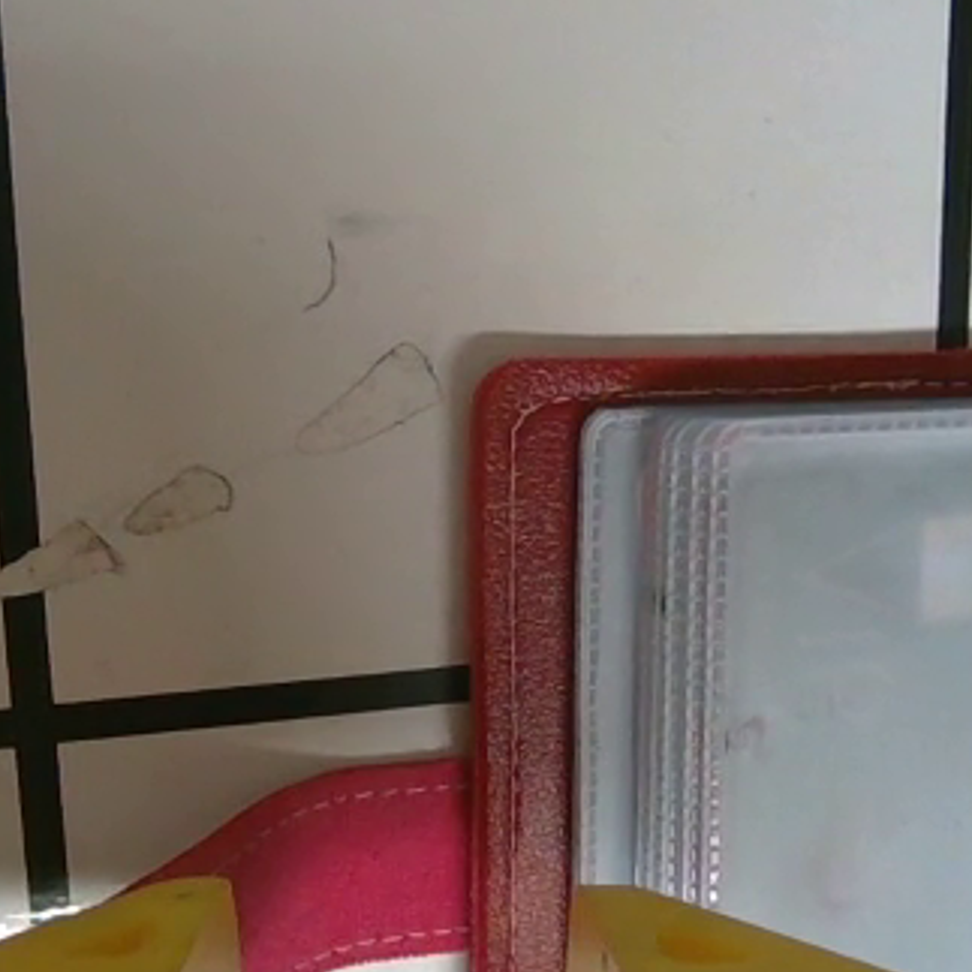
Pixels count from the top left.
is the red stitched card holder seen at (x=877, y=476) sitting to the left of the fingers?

no

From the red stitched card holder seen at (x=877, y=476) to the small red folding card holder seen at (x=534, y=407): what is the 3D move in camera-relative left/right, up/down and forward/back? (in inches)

1.4 to the left, then 0.3 up, then 0.0 back

